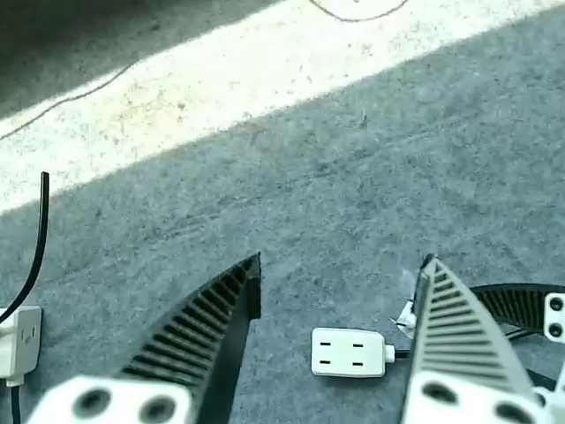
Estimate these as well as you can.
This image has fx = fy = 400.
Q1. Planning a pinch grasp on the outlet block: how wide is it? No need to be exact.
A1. 3 cm

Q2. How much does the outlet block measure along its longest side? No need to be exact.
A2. 6 cm

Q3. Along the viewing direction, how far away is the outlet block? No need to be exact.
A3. 26 cm

